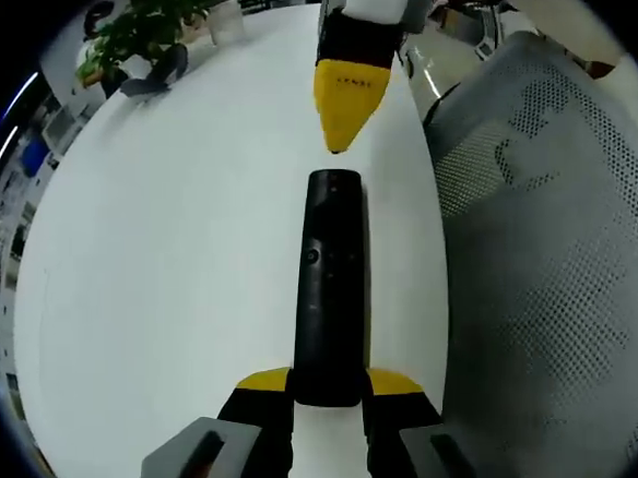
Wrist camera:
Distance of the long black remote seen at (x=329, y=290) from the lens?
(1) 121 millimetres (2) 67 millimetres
1
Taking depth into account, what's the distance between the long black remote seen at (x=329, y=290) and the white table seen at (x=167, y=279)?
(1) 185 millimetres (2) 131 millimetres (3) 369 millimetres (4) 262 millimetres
2
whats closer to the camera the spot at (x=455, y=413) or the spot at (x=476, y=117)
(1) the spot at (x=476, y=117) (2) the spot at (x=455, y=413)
2
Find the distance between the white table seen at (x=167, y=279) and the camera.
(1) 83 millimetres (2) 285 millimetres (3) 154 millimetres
3
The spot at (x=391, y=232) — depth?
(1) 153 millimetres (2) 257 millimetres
1
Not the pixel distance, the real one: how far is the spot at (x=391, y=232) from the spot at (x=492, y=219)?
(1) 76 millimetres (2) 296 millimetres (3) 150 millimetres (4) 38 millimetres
1
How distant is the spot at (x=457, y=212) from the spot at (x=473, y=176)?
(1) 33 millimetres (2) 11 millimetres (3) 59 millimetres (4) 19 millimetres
1
